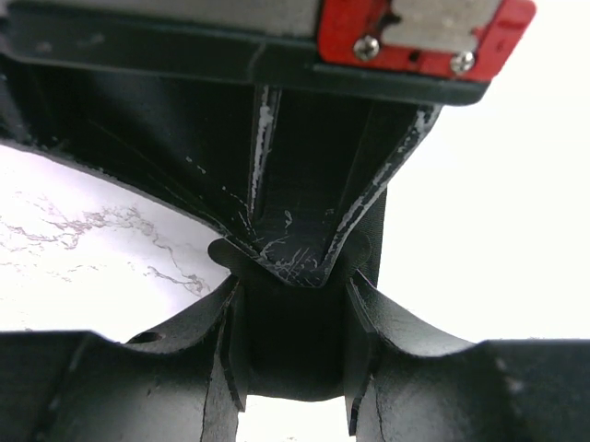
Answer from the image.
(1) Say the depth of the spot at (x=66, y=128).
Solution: 6.2 centimetres
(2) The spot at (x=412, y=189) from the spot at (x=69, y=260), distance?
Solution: 14.9 centimetres
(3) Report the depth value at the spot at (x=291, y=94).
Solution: 6.3 centimetres
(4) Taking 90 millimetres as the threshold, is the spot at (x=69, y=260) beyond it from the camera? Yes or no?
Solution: yes
